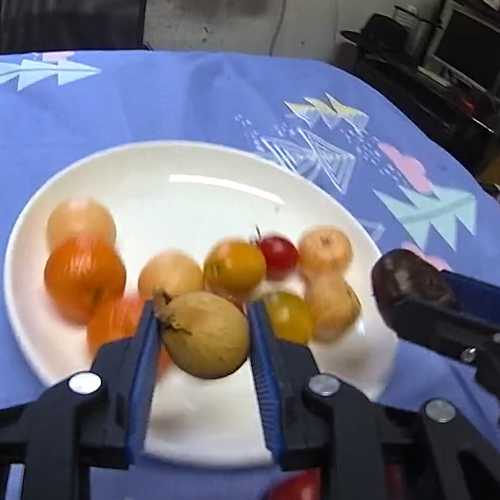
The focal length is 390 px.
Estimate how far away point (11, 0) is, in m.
0.822
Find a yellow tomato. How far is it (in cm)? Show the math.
Position in the image: (236, 264)
Endpoints: (207, 256), (264, 277)
Size in the image = sqrt((264 - 207)^2 + (277 - 256)^2) = 61 px
True size ≈ 3.6 cm
Distance from the camera = focal length * true size / size in the image = 390 * 3.6 / 61 = 23.0 cm
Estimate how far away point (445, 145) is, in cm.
107.8
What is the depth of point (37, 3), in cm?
85.3
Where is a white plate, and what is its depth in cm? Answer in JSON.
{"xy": [169, 196], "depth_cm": 30.4}
